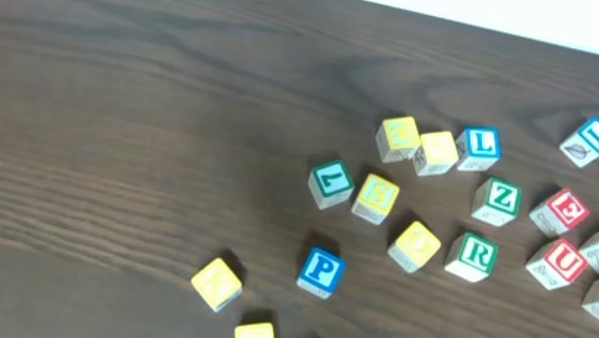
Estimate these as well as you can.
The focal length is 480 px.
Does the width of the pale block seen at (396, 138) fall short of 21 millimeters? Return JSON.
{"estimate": false}

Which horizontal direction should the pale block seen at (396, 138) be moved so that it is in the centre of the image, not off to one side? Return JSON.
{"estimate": "left"}

